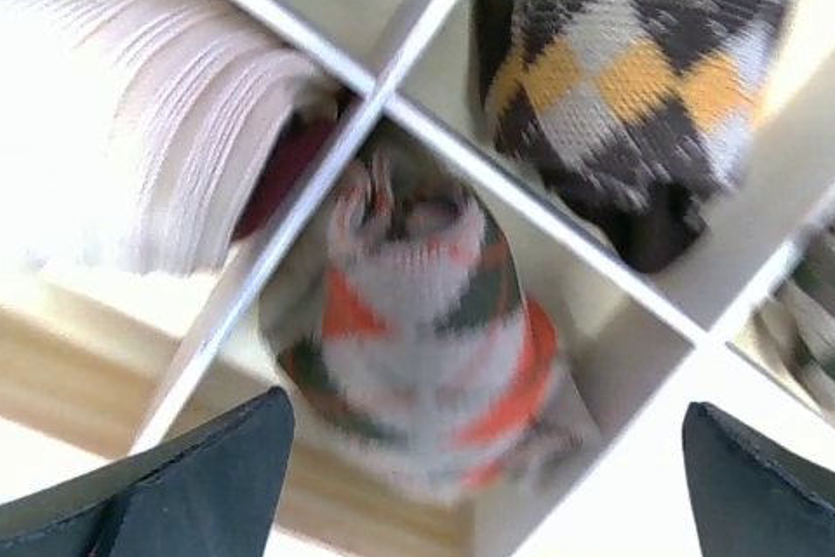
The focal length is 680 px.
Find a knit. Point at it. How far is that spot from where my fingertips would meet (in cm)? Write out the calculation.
Where the fingertips would meet: at (487, 412), depth ≈ 14.9 cm
Knit: at (627, 23), depth ≈ 13.6 cm
Ahead = object depth - fingertip depth = 13.6 - 14.9 = -1.3 cm
Right of the fingertips ≈ 2.9 cm
Down from the fingertips ≈ -7.9 cm
Straight-line distance = √(ahead² + right² + down²) = √((-1.3)² + 2.9² + (-7.9)²) = 8.5 cm
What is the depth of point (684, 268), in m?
0.203
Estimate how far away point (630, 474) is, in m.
0.266
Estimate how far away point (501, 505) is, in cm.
22.3
